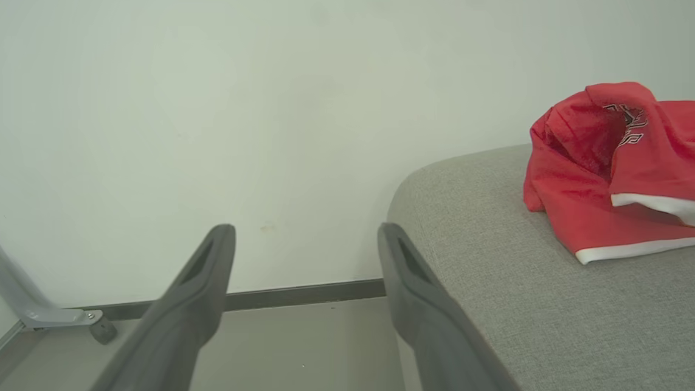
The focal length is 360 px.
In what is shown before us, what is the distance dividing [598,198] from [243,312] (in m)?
0.72

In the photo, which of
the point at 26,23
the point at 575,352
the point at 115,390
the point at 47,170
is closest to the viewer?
the point at 115,390

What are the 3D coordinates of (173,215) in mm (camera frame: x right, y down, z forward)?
(-354, 39, 716)

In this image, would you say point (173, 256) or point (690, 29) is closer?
point (690, 29)

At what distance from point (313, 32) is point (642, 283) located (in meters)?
0.51

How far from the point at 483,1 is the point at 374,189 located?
0.33 m

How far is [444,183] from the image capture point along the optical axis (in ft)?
1.64

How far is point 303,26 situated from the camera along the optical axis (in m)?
0.56

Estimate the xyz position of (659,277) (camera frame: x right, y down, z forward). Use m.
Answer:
(0.241, 0.063, 0.285)

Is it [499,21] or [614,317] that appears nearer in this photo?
[614,317]

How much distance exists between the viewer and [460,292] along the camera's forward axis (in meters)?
0.33

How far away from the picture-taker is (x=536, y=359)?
25.6cm

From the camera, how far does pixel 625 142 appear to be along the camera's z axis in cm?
30.0

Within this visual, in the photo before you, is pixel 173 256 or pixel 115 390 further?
pixel 173 256

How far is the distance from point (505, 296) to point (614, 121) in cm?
17.9

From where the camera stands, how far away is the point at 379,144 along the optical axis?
64.7cm

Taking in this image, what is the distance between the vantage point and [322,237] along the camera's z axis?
2.426 feet

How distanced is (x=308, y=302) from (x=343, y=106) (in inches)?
17.56

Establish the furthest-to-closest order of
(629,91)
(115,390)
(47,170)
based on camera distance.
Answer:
(47,170)
(629,91)
(115,390)

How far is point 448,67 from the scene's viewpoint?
0.59m

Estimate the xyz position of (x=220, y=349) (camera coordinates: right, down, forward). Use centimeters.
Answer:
(-26.5, 32.3, 72.6)

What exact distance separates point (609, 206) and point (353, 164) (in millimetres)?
411

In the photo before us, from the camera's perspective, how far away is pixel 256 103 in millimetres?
616
